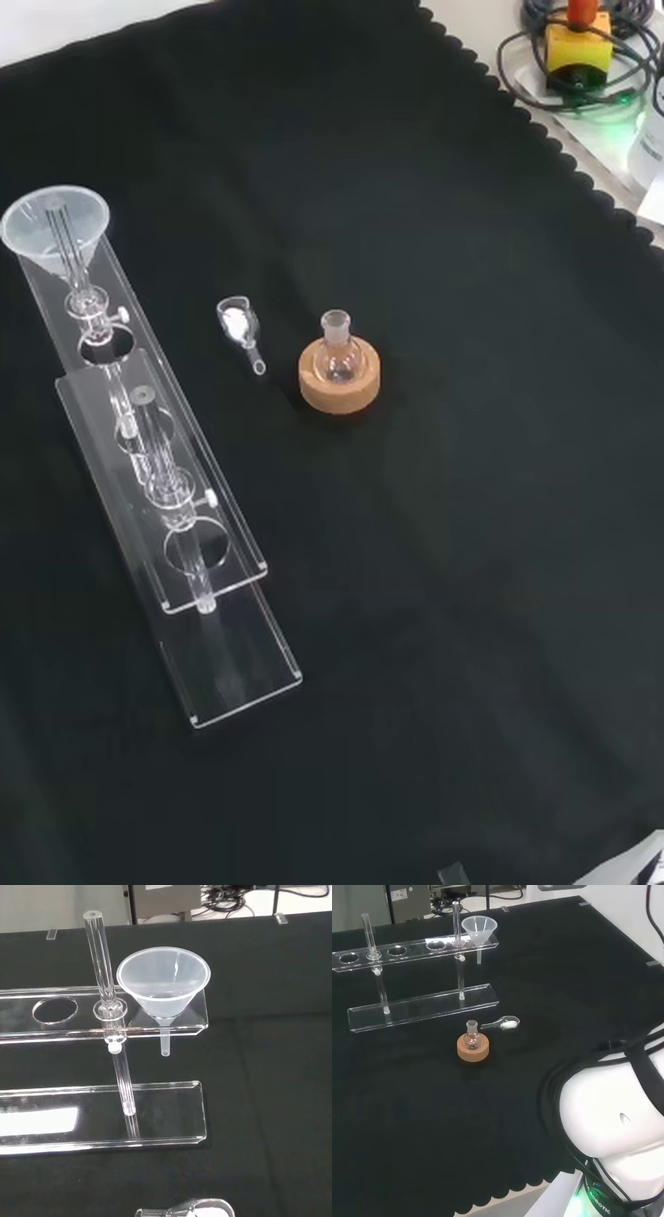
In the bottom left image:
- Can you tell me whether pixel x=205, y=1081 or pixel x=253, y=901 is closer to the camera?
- pixel x=205, y=1081
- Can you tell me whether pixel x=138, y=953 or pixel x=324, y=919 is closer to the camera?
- pixel x=138, y=953
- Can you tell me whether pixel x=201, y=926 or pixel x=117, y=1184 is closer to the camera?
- pixel x=117, y=1184
